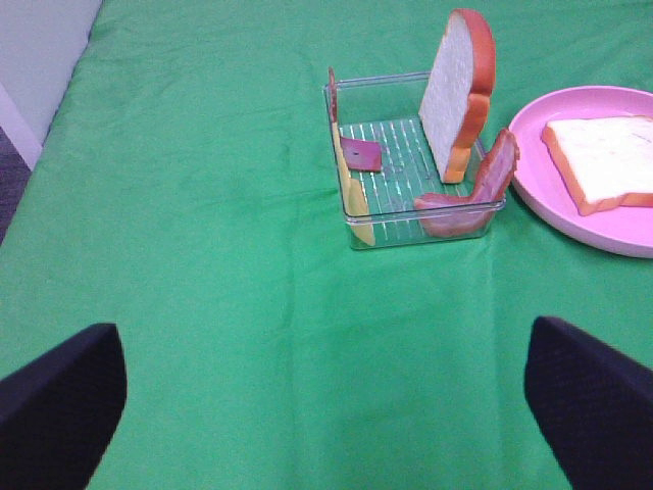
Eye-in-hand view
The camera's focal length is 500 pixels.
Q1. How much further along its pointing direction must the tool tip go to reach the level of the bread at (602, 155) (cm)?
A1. 35.3 cm

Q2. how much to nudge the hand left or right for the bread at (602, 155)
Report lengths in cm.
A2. right 26.1 cm

